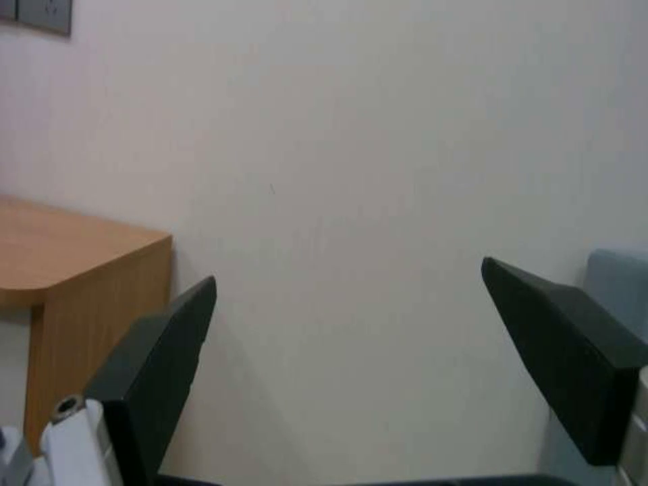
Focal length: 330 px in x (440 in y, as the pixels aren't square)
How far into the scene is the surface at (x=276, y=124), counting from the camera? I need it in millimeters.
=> 625
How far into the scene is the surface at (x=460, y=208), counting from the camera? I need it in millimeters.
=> 662
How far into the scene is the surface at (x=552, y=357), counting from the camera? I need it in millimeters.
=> 93
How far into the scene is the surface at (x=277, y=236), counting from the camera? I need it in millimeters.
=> 655
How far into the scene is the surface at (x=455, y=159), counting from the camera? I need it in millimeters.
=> 648
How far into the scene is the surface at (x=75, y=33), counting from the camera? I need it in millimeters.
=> 591
